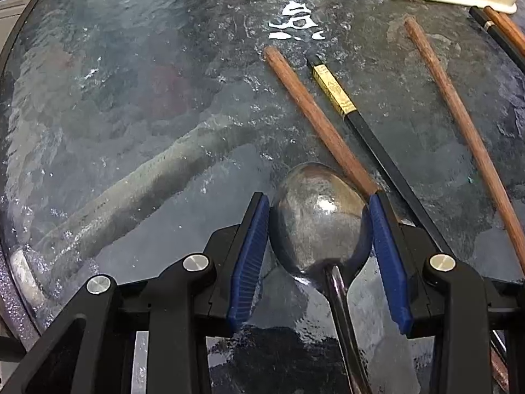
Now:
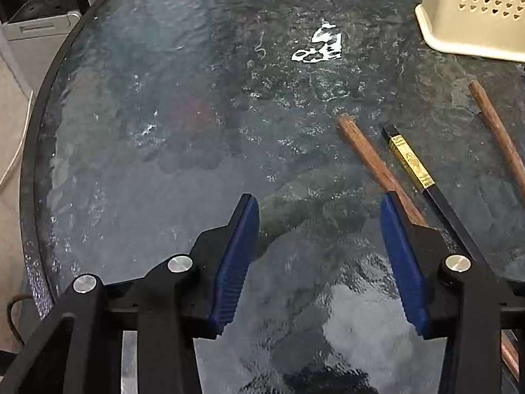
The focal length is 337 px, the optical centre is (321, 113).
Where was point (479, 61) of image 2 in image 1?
[420, 3]
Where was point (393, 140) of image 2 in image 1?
[317, 69]
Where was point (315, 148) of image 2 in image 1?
[241, 81]
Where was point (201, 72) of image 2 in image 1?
[144, 20]
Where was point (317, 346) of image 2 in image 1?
hidden
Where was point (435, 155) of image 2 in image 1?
[363, 86]
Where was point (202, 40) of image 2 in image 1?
out of view
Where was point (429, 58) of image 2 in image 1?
[367, 0]
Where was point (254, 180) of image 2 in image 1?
[180, 111]
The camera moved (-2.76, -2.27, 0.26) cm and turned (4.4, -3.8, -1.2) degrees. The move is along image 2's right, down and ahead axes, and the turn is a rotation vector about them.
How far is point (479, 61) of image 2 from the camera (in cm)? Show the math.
In image 1: (420, 3)
Lens distortion: too large to triangulate
Depth: about 22.9 cm
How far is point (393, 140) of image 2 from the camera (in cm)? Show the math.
In image 1: (317, 69)
Lens distortion: small
With the camera's turn undone = (317, 69) rotated by (-4.4, 3.8, 1.2) degrees = (340, 95)
Disparity in x = 340 - 393 = -53 px
Pixels from centre = 340 - 321 = 19 px
Depth = (focal length * move right - pixels from centre * move ahead) / disparity = (337 * (-2.76) - 19 * 0.26) / (-53) = (-930.12 - 4.94) / (-53) = -935.06 / (-53) = 17.6 cm
